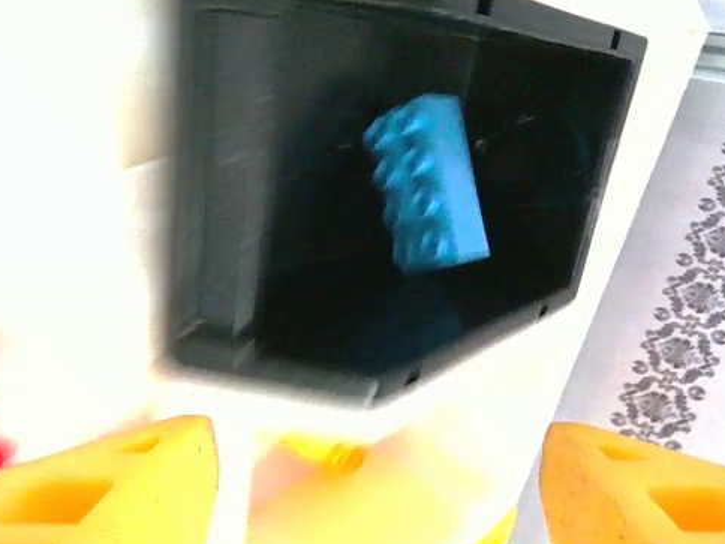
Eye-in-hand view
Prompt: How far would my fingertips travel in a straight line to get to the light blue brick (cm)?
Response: Approximately 14.5 cm.

